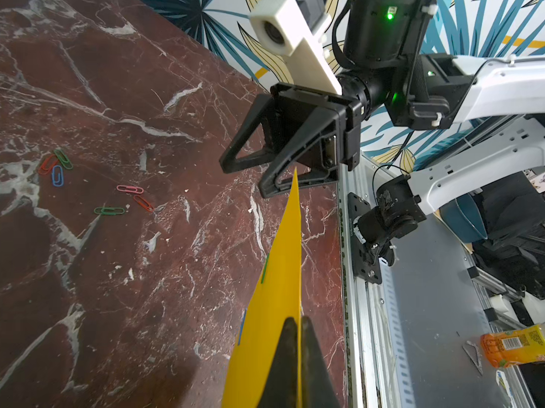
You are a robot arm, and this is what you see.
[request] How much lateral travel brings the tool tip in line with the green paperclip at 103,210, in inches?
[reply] Just about 8.7 inches to the left.
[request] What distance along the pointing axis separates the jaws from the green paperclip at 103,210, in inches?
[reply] 7.0 inches ahead.
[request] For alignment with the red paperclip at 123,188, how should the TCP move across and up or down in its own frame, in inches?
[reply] Aligning the claw with the red paperclip at 123,188 in the tool frame takes 8.5 inches to the left and 2.2 inches down.
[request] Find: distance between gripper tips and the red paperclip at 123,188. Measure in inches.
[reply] roughly 12.1 inches
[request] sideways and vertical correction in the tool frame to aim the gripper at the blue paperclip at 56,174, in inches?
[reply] Move the gripper 10.5 inches to the left and 1.0 inches down.
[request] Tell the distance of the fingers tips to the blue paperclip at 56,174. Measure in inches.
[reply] Roughly 12.9 inches.
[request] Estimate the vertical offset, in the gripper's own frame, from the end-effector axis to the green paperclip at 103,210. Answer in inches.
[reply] It's 2.5 inches down in the gripper's frame.
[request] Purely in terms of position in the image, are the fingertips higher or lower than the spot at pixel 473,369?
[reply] In the image, the fingertips appear higher than the spot at pixel 473,369.
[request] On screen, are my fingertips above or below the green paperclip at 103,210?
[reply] The fingertips appear below the green paperclip at 103,210 in the picture.
